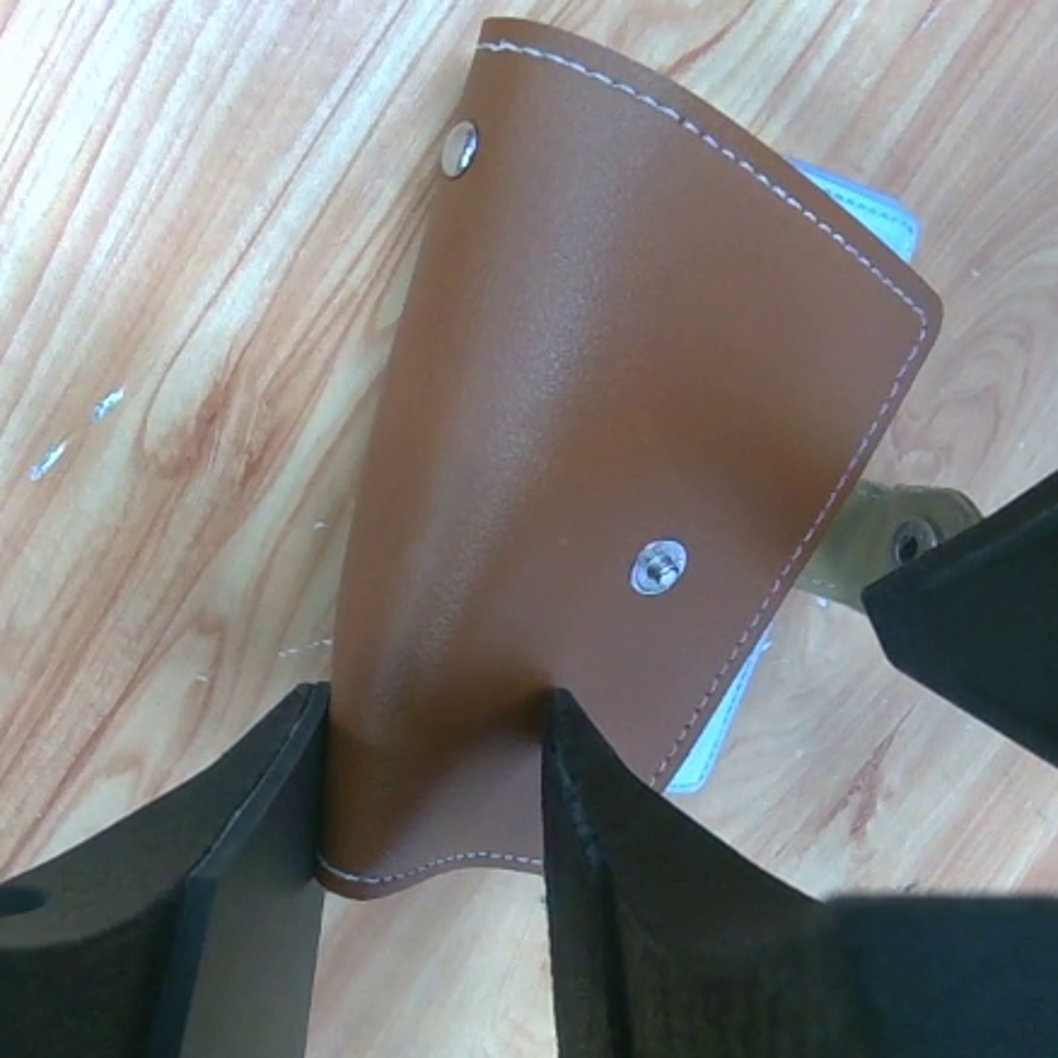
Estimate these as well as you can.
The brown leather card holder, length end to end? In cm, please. 10.4 cm
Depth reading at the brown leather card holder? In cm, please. 13.0 cm
